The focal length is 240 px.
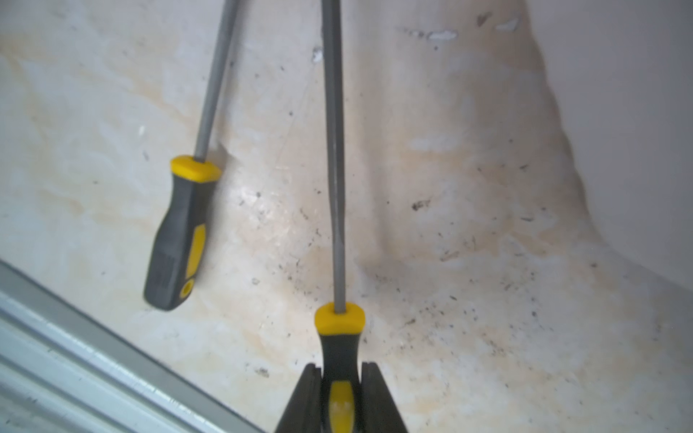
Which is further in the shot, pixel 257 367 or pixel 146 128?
pixel 257 367

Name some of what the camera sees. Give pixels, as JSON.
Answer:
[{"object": "shaft", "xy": [332, 112]}]

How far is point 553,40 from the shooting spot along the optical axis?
0.253ft

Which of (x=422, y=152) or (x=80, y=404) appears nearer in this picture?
(x=422, y=152)

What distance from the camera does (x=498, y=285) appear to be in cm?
10.9

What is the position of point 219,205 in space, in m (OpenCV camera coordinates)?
(-0.051, -0.007, 0.100)

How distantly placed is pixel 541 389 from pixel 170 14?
22.5 cm

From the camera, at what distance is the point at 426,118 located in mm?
89

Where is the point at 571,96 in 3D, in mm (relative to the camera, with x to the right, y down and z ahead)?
(77, -40, 81)

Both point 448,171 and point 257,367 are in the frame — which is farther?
point 257,367

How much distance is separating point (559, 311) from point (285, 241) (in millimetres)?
130

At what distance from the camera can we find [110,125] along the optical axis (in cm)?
9.2

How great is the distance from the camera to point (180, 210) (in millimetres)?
86

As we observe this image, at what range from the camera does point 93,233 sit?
106 millimetres

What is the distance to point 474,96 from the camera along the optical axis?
0.086m

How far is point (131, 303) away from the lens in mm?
117

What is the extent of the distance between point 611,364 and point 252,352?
0.182 meters

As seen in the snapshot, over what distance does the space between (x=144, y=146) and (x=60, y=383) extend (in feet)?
0.443
